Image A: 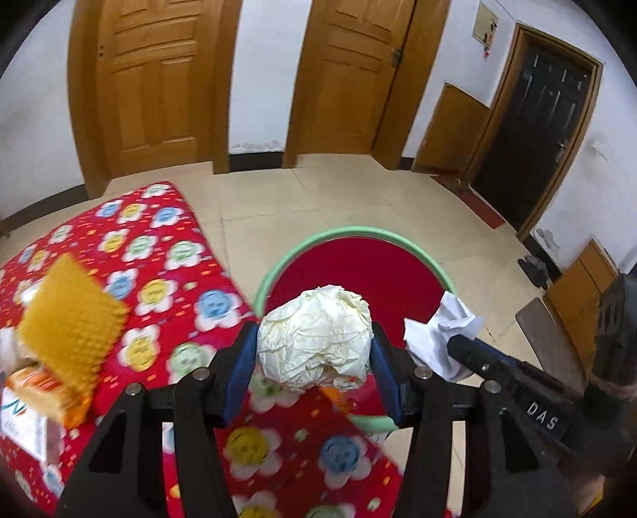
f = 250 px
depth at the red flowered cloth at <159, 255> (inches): 8.1
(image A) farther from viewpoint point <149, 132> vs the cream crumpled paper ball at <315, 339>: point <149, 132>
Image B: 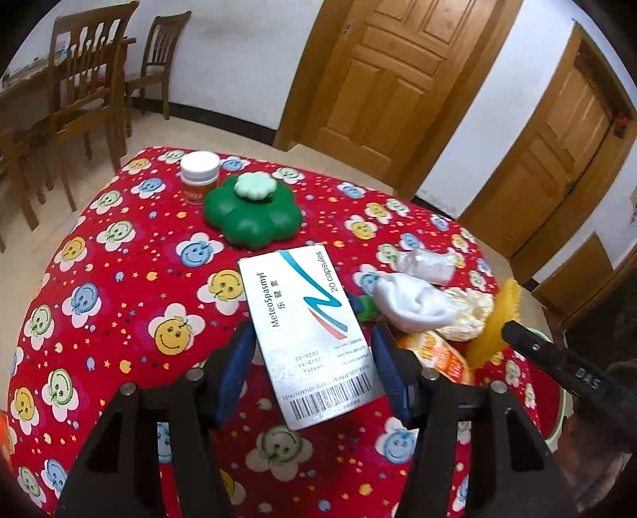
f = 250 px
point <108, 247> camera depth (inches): 6.2
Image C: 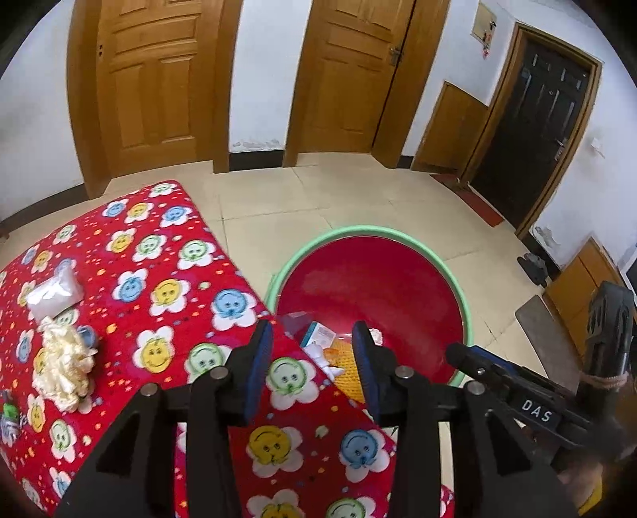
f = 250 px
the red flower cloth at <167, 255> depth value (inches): 8.2
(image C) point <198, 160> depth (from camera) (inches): 55.7
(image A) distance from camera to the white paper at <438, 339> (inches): 6.6
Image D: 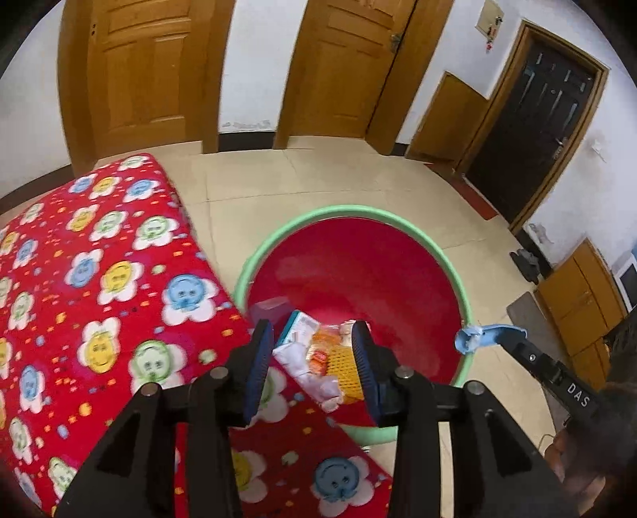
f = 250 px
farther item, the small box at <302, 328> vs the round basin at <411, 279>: small box
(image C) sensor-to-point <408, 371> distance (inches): 3.0
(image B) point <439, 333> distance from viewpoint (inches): 7.4
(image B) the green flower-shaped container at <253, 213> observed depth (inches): 8.0
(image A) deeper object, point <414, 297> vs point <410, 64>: point <410, 64>
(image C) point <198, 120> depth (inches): 47.5
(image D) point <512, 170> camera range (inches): 63.9
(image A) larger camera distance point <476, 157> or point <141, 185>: point <476, 157>
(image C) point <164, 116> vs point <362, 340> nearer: point <362, 340>
